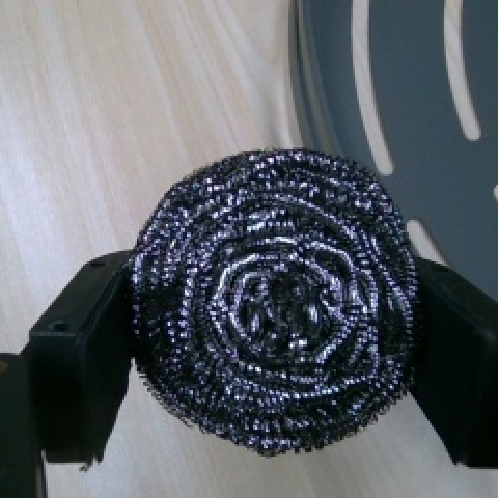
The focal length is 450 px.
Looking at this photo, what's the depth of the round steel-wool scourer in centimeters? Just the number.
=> 6.7
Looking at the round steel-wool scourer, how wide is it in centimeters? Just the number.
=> 4.5
